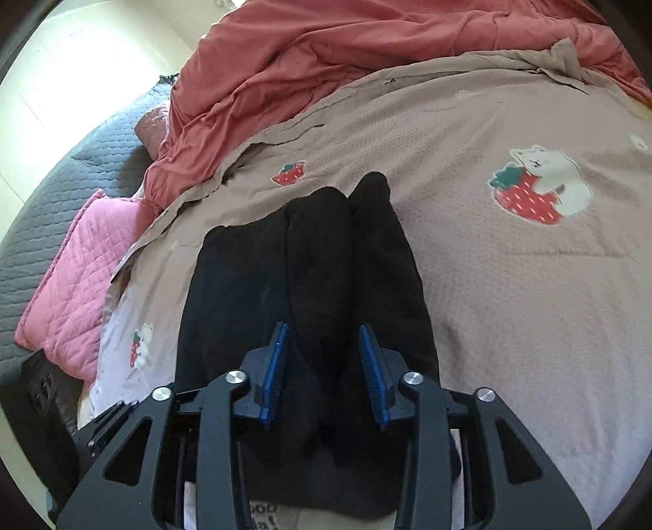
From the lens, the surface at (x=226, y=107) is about 43 cm away.
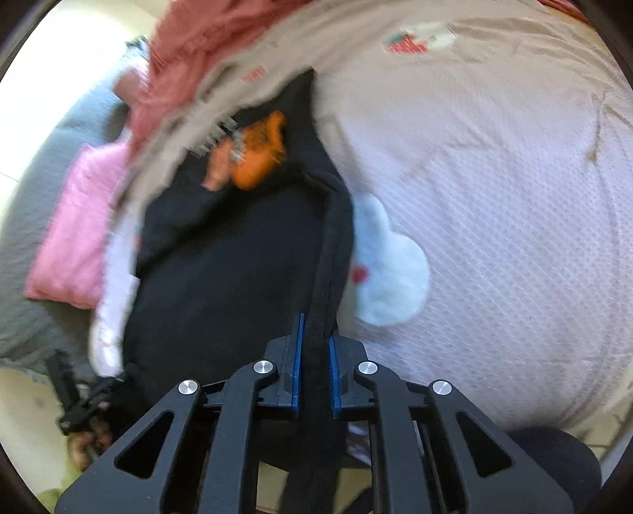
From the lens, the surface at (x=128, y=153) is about 65 cm away.
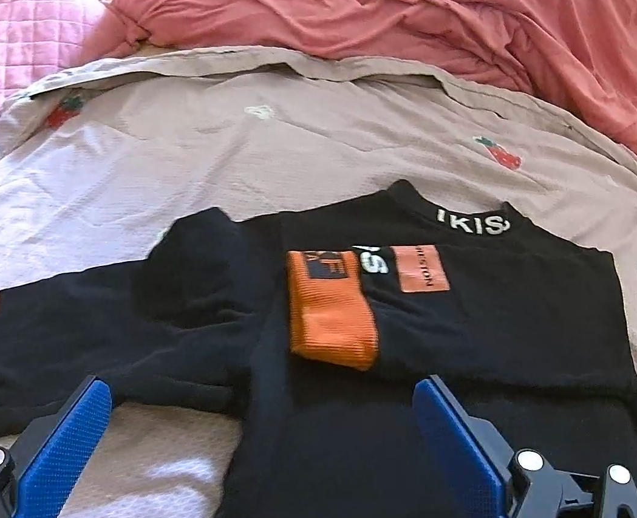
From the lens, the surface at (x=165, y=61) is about 40 cm away.
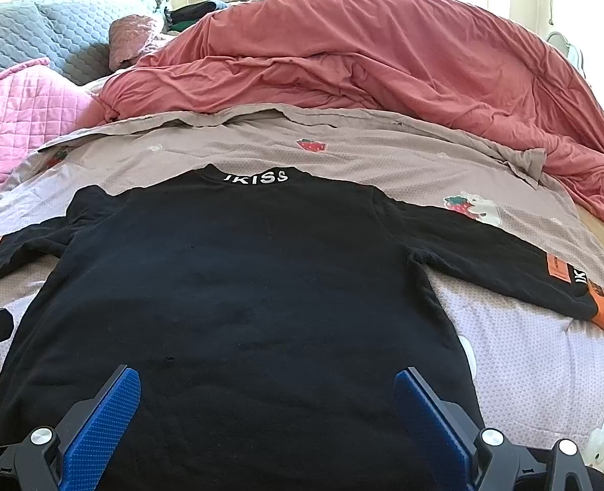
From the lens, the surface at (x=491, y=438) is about 6 cm away.
